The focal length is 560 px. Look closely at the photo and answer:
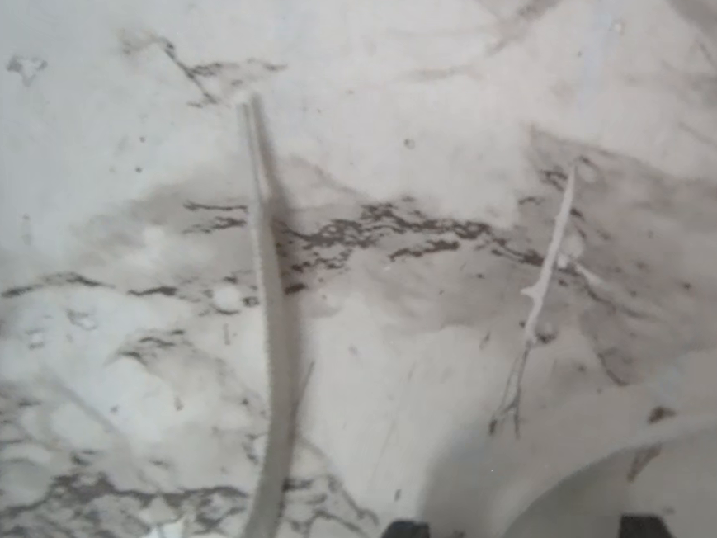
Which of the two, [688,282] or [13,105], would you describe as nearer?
[688,282]

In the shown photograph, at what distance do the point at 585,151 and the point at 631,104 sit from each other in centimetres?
1.2

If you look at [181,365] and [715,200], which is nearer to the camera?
[715,200]

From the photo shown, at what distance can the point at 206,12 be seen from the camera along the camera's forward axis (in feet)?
0.399

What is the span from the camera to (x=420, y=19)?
4.22 inches

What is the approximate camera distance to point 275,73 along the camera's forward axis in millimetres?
116

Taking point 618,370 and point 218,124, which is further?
point 218,124

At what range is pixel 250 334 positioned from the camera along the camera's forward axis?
0.381 feet

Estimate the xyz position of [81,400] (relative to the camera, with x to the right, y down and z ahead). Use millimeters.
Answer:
(-51, 23, 127)

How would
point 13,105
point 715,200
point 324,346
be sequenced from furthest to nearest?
point 13,105 > point 324,346 > point 715,200

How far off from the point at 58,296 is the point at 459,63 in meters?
0.090

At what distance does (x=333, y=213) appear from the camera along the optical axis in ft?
0.366

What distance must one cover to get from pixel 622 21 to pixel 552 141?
0.025 meters

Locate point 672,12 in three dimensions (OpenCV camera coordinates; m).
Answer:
(0.058, -0.045, 0.091)

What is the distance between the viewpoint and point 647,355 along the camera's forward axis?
9.1cm

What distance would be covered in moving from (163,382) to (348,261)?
4.2cm

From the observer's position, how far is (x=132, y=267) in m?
0.125

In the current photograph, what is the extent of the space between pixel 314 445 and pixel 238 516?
1.9 centimetres

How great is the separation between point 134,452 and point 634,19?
0.123 m

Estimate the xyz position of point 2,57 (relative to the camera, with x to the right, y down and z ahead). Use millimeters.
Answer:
(-70, -41, 136)

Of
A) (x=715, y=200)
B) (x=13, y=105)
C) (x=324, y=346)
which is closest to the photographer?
(x=715, y=200)

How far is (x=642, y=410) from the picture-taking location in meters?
0.091

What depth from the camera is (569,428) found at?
96mm
